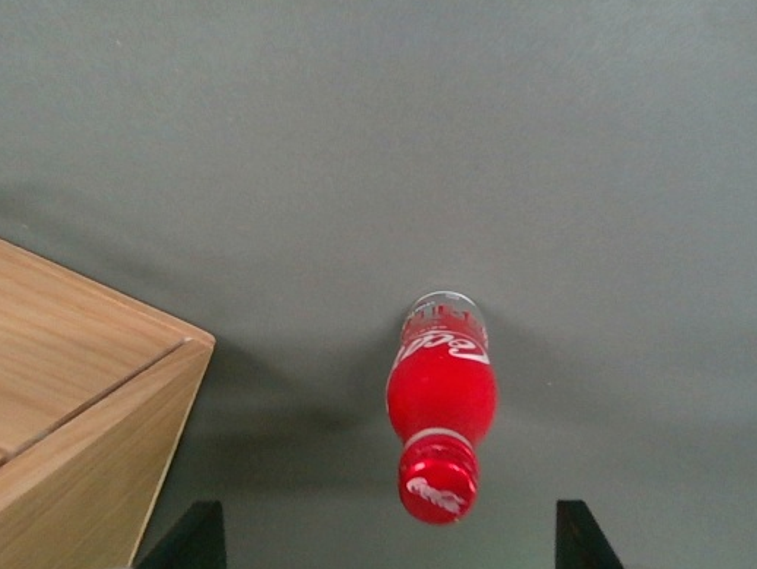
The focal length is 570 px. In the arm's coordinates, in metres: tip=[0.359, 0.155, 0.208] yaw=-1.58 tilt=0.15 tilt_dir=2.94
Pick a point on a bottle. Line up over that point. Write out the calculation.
Bottle: at (442, 398)
Where the gripper would land: (403, 381)
Gap right in the image: about 0.017 m
Gap up in the image: about -0.001 m
Image right, in the arm's axes = (cos(yaw), sin(yaw)) = (cos(-1.58), sin(-1.58)) = (-0.009, -1.000)
Image up, in the arm's axes = (-sin(yaw), cos(yaw)) = (1.000, -0.009)
Move = gap right * image right + gap up * image up = 0.017 * (-0.009, -1.000) + (-0.001) * (1.000, -0.009) = (-0.001, -0.017) m
Goal = tip + move = (0.359, 0.155) + (-0.001, -0.017) = (0.358, 0.138) m
Length of the move = sqrt((-0.001)^2 + (-0.017)^2) = 0.017 m
Lined up to begin with (within 0.02 m)? 0.017 < 0.02, so yes
